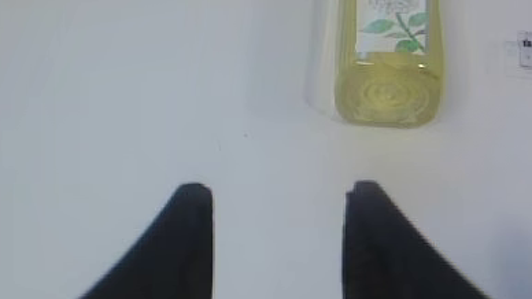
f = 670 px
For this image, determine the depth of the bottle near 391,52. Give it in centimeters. 36.4 cm
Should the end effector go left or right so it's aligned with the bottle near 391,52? right
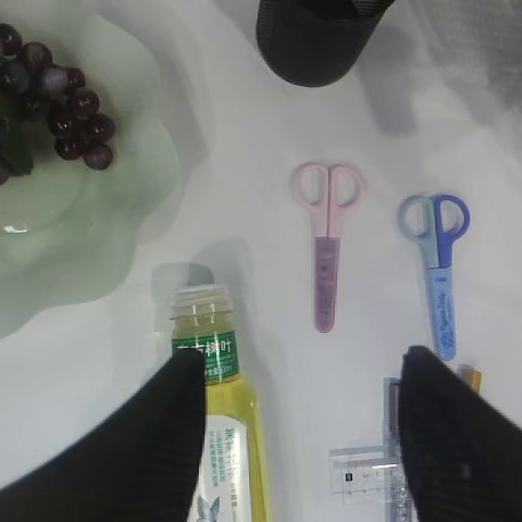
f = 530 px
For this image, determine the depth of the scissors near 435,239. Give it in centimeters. 40.0 cm
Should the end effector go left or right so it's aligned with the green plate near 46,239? left
